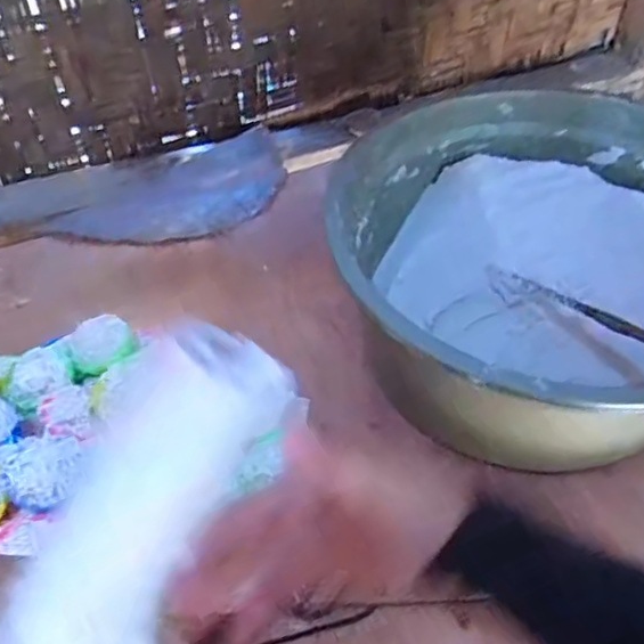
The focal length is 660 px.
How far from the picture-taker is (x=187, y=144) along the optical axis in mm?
987

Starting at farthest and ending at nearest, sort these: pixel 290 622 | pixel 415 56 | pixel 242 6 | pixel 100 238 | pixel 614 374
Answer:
pixel 415 56 → pixel 242 6 → pixel 100 238 → pixel 614 374 → pixel 290 622

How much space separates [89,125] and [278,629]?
27.99 inches

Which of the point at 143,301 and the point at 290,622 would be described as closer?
the point at 290,622

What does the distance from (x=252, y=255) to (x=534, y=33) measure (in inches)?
25.09

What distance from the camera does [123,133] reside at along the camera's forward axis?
37.22 inches

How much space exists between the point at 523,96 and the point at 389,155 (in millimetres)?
153

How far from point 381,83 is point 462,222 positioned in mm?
441

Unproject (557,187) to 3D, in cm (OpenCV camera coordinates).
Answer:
(23.7, -12.9, 68.7)

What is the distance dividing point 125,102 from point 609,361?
2.258 feet

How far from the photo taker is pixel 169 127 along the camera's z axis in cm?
96.3

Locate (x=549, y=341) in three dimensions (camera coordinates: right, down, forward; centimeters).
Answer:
(20.9, 2.1, 60.7)

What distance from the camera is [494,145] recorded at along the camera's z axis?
73.7cm

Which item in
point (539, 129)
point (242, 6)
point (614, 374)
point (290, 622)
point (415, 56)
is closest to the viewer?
point (290, 622)

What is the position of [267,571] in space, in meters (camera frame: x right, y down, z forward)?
(-0.026, 0.121, 0.307)

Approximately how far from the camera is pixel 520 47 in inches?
44.18

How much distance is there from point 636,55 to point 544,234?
2.221 ft

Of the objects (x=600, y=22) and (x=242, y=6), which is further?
(x=600, y=22)

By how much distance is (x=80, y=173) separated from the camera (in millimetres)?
943

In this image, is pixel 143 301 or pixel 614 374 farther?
pixel 143 301

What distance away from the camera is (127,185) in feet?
2.996

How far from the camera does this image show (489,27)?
1.083 metres

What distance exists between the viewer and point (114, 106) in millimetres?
919
